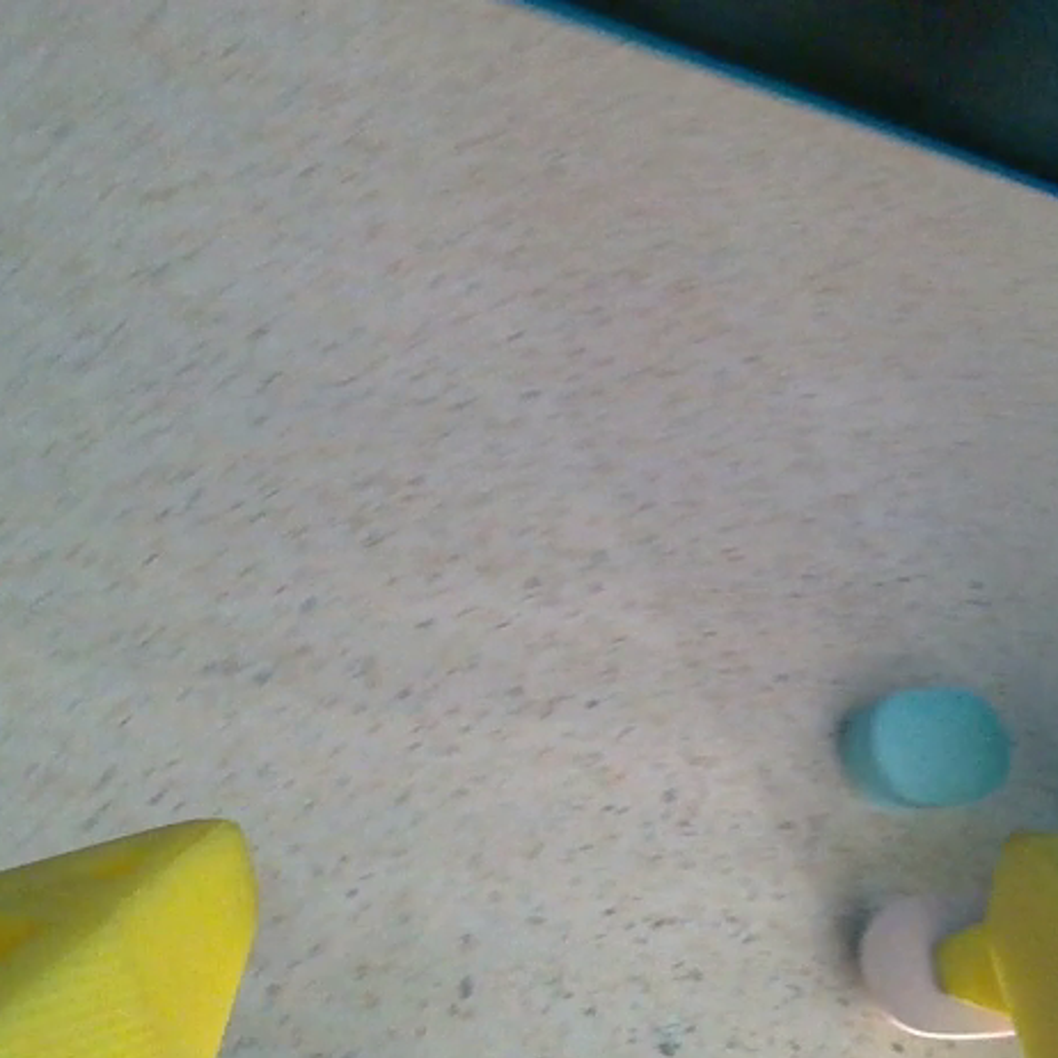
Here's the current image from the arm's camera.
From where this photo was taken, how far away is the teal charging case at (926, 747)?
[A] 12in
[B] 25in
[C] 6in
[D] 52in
[A] 12in
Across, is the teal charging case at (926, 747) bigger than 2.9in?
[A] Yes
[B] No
[B] No
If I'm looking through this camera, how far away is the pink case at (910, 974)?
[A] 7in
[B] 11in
[B] 11in
